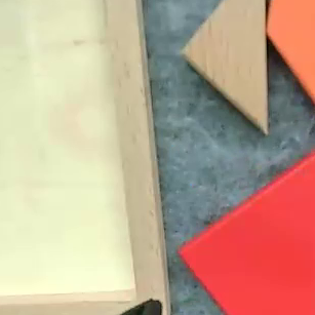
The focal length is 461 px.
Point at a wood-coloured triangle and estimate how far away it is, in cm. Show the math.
Position in the image: (237, 46)
Endpoints: (186, 58), (266, 57)
Span in the image = √((266 - 186)² + (58 - 57)²) = 80 px
True span ≈ 2.3 cm
Distance from the camera = focal length × true span / span in the image = 461 × 2.3 / 80 = 13.3 cm
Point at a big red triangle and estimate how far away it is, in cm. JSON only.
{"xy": [281, 257], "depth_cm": 14.2}
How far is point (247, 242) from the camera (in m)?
0.14
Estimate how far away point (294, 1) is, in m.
0.13
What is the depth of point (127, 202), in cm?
14.4
